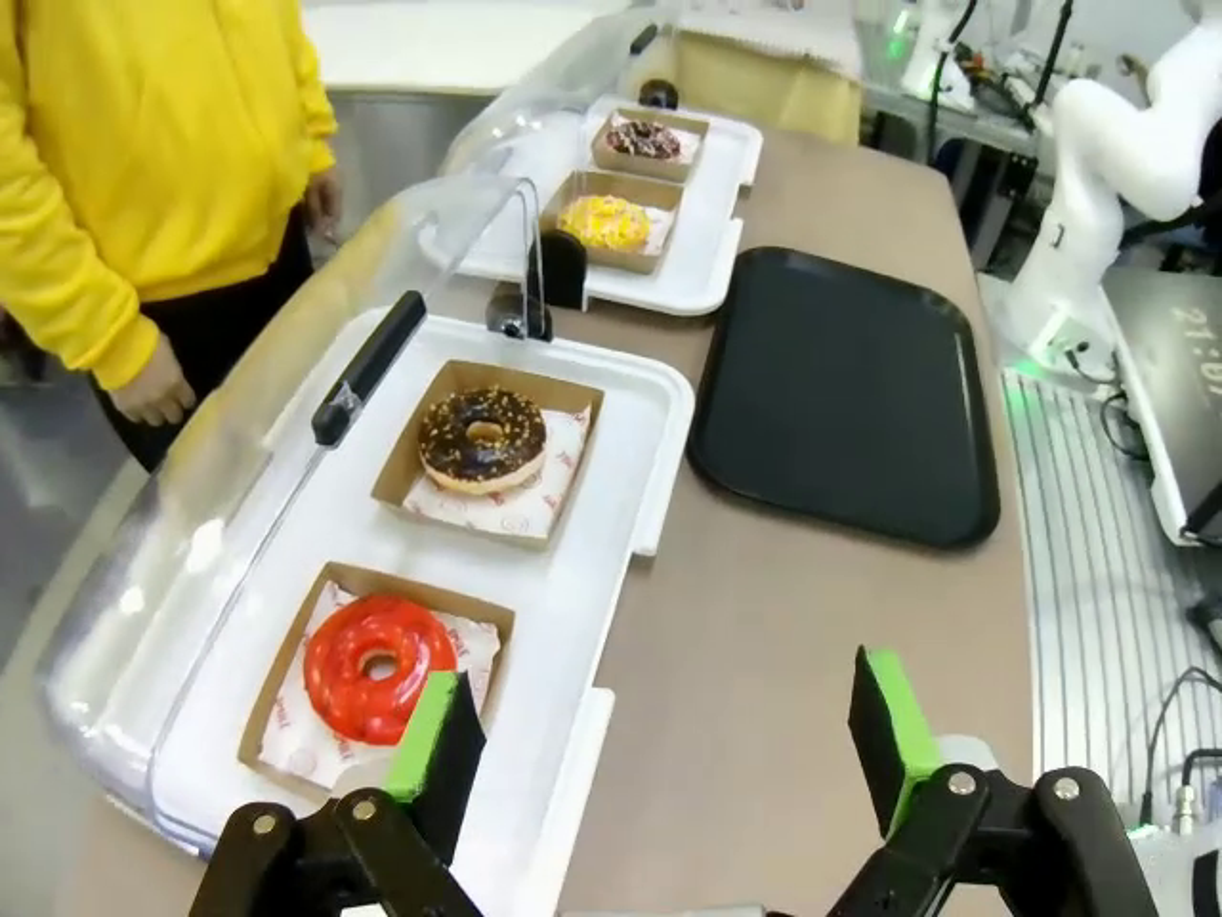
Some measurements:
> Is the chocolate donut at column 485, row 434 narrow enough for fingers limited to a 0.2 meters opening?
Yes.
> If the robot picked up the black tray at column 842, row 415, which way would it have to carry it in the image to reach the shallow brown cardboard holder at column 358, row 581, down or up?
Down.
> which way does the red-glazed donut at column 367, row 707 need to move to get to the black tray at column 842, row 415? left or right?
Right.
